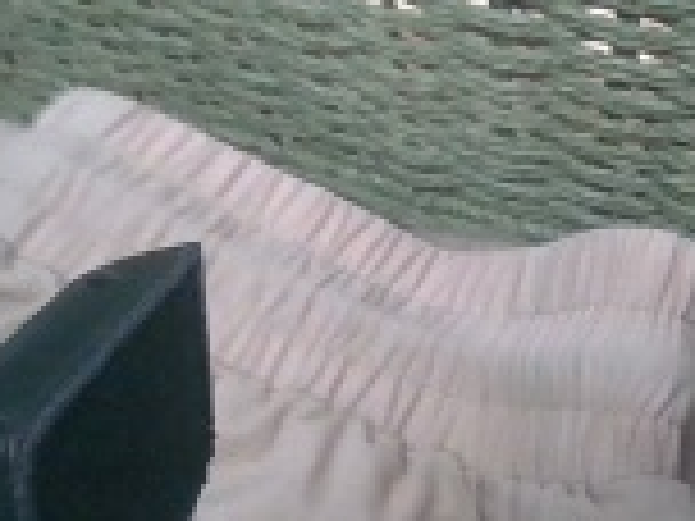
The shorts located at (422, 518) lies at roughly 19.2 centimeters from the camera.
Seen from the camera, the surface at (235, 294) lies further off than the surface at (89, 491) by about 14.8 centimeters.
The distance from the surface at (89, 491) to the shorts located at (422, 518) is 12.6 centimeters.
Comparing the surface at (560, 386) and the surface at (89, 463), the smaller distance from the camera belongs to the surface at (89, 463).
